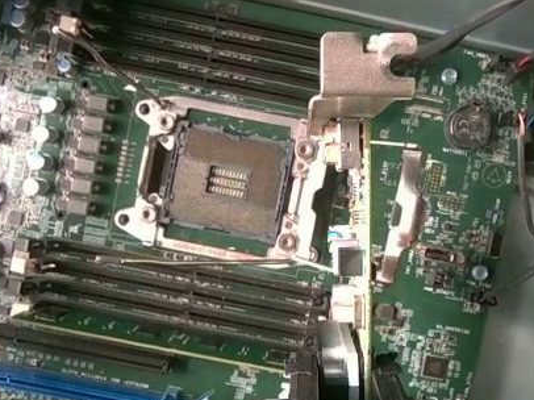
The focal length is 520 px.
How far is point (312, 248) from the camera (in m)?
0.251
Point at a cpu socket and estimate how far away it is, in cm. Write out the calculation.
Location: (212, 176)
Edge pixels: (141, 166), (312, 199)
Size in the image = √((312 − 141)² + (199 − 166)²) = 174 px
Physical size ≈ 8.6 cm
Depth = focal length × physical size / size in the image = 520 × 8.6 / 174 = 25.7 cm
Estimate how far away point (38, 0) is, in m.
0.255
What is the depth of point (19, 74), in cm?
25.6
